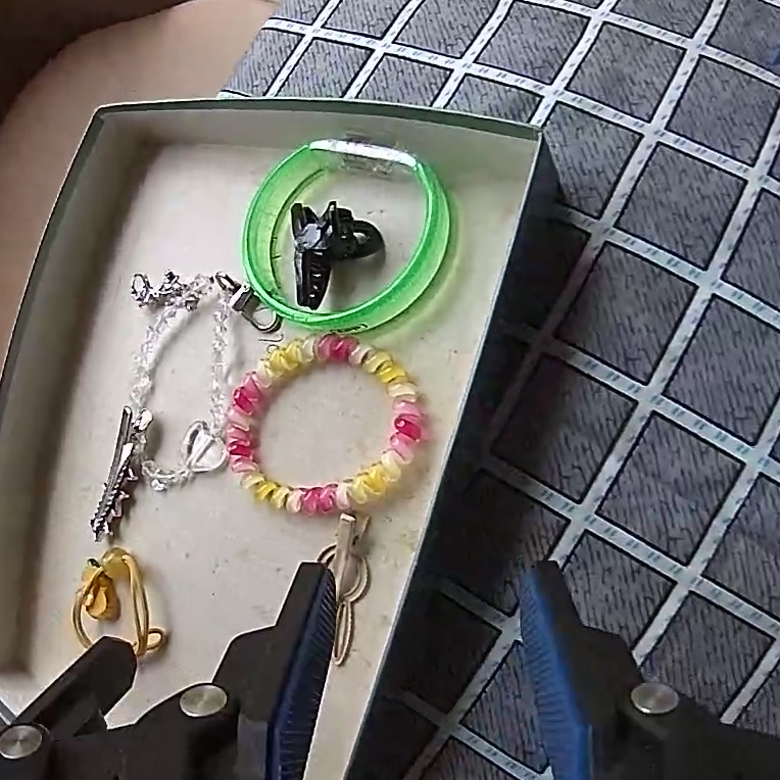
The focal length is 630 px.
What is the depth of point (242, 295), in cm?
22.9
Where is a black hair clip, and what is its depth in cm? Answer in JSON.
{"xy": [330, 236], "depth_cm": 20.3}
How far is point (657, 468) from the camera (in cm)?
18.5
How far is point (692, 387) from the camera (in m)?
0.18
